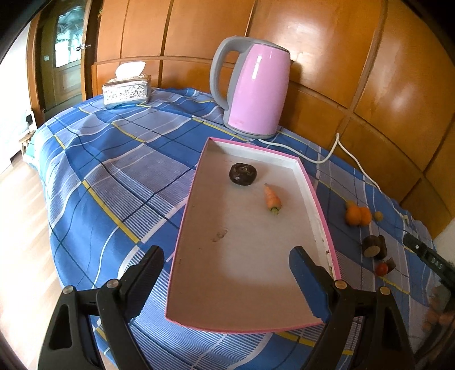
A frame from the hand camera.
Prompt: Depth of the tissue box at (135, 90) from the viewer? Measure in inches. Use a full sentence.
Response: The depth of the tissue box at (135, 90) is 17.5 inches.

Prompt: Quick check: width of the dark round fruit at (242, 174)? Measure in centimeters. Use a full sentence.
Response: The dark round fruit at (242, 174) is approximately 4.2 centimeters in width.

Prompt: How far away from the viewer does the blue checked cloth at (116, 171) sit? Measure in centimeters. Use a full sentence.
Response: Looking through the camera, the blue checked cloth at (116, 171) is about 25.1 centimeters away.

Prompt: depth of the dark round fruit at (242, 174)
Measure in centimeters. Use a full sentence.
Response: From the viewpoint of this photo, the dark round fruit at (242, 174) is 26.5 centimeters away.

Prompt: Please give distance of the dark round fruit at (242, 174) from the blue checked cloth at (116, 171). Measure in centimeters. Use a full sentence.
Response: The estimated distance from the blue checked cloth at (116, 171) to the dark round fruit at (242, 174) is 21.1 centimeters.

